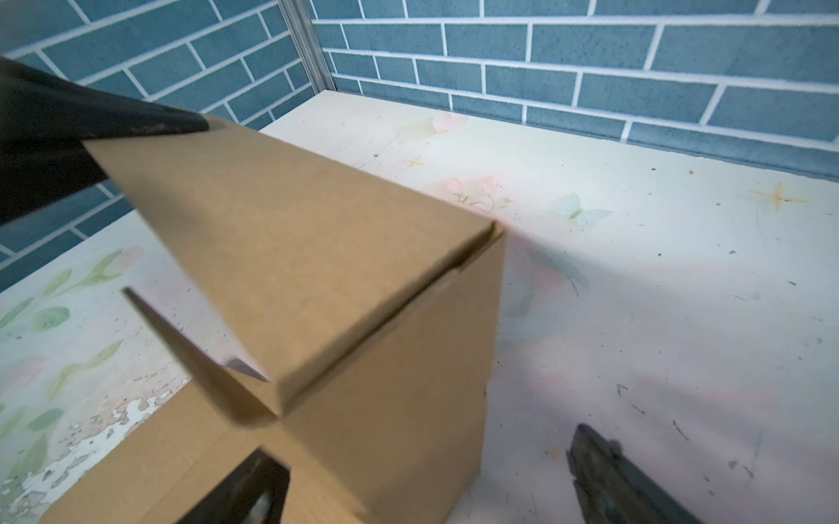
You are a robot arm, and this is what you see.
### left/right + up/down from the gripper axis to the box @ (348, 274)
Left: 1.5 cm; up: 6.2 cm.

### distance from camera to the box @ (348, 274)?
5.7 cm.

